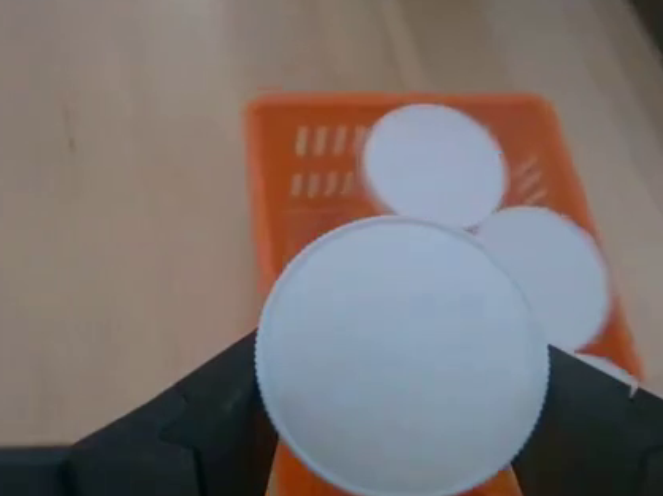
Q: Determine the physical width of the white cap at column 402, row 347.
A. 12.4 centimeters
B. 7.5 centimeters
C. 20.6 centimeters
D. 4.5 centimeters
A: D
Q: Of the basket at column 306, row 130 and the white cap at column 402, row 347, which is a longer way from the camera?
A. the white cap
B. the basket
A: B
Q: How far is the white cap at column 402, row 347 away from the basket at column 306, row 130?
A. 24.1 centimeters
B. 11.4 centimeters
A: B
